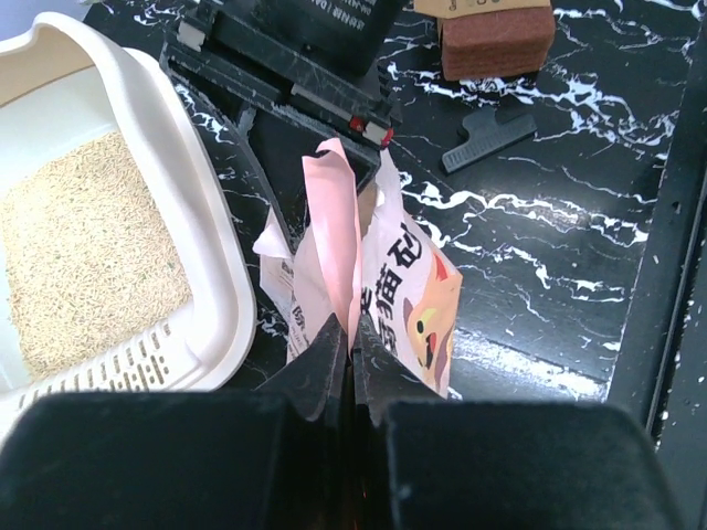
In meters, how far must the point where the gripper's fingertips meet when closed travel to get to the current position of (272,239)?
0.112

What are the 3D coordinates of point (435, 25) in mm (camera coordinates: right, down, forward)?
(90, -270, 475)

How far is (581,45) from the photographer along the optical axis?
44.5 centimetres

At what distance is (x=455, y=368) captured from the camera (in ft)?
1.258

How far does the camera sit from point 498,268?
15.75 inches

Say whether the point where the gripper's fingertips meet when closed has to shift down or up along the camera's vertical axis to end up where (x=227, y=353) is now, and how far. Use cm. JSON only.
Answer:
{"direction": "down", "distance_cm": 4.5}

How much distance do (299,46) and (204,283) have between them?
0.664 ft

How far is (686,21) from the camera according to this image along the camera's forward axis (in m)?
0.437

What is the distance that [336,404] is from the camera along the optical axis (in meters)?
0.075

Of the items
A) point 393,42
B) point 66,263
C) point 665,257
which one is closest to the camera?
point 665,257

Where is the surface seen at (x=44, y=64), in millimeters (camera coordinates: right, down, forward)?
(-284, -187, 390)

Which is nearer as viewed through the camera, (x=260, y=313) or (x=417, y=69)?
(x=260, y=313)

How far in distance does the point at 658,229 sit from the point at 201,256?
0.405 m

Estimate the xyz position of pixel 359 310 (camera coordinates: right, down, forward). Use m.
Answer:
(0.001, 0.012, 0.129)

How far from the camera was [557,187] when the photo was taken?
0.412 m

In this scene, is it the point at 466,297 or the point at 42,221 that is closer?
the point at 466,297

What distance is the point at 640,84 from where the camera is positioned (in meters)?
0.426

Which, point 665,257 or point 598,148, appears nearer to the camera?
point 665,257

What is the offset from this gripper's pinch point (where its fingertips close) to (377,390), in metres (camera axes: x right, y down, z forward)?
(0.006, 0.004, -0.067)

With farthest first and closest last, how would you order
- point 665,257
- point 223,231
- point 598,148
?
1. point 598,148
2. point 665,257
3. point 223,231

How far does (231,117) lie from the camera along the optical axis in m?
0.188

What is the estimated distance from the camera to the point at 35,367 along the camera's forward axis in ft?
1.400

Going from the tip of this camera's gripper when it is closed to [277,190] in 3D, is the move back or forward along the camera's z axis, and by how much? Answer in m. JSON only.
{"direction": "forward", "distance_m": 0.068}

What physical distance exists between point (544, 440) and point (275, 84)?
6.96 inches

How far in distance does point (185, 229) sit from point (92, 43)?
17.1 cm

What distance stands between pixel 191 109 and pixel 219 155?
0.073 m
